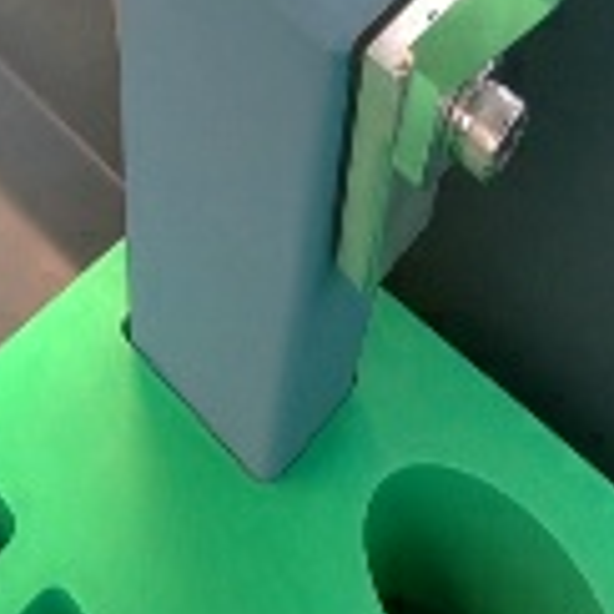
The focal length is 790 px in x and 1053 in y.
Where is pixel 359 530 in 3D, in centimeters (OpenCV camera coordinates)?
(1.1, 3.6, 17.4)

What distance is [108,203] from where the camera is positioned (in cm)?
28.8

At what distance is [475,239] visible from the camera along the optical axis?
8.43 inches

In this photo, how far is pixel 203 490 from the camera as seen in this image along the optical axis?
175mm

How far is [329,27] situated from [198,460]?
0.093 metres

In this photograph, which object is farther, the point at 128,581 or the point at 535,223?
the point at 535,223

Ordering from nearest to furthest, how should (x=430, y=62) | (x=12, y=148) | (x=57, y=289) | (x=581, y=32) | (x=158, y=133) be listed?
(x=430, y=62)
(x=158, y=133)
(x=581, y=32)
(x=57, y=289)
(x=12, y=148)

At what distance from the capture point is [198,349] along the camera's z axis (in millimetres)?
170

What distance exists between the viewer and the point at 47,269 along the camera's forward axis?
269 mm

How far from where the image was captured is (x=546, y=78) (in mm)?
192

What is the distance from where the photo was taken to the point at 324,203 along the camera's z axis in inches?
5.05

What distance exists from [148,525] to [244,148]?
0.235 ft

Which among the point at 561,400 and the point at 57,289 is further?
the point at 57,289

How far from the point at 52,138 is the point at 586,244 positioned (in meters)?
0.204

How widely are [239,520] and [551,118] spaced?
0.103 meters

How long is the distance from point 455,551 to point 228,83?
0.114m

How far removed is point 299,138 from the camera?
12.1 centimetres

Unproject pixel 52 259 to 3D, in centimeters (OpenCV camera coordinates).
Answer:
(-9.0, -1.3, 27.2)

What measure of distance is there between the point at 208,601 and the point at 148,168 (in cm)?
6.7

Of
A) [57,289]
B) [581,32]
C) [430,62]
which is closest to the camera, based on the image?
[430,62]

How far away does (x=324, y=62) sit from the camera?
0.110 metres

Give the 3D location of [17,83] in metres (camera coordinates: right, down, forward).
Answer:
(-0.123, -0.071, 0.321)

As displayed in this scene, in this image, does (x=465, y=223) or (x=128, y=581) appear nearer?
(x=128, y=581)
